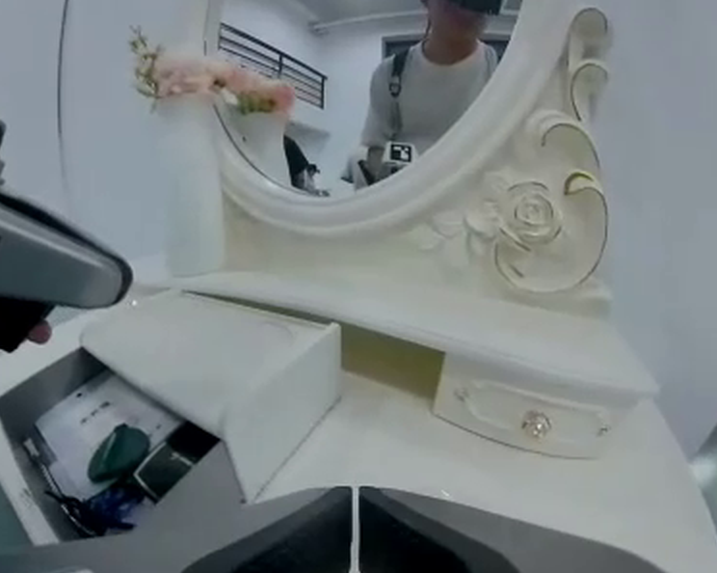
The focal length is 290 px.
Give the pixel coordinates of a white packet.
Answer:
(91,404)

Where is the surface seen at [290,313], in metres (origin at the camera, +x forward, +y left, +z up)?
(0.304, 0.073, -0.028)

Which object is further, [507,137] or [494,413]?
[507,137]

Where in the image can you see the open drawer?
[14, 469]

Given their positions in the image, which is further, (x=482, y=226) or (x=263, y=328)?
(x=482, y=226)

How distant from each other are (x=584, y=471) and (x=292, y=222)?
1.405ft

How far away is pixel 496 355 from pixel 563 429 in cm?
8.9

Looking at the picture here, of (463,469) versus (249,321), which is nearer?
(463,469)

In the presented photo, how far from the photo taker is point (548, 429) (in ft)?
0.640

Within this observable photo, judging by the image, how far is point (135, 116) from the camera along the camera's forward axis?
503 mm

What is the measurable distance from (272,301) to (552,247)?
11.84 inches

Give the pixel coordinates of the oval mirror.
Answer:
(359, 33)

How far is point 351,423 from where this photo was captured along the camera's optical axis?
9.75 inches

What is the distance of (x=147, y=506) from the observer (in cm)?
13.7

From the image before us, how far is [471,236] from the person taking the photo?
0.316m

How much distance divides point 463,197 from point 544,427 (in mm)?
240

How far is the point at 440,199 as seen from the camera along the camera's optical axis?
31.4 centimetres

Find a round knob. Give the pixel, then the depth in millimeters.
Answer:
(532,417), 200 millimeters

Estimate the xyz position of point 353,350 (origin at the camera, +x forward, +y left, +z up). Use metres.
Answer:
(0.371, 0.006, -0.082)

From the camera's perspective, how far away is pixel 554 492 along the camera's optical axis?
167mm

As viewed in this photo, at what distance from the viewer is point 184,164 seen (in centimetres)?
34.3
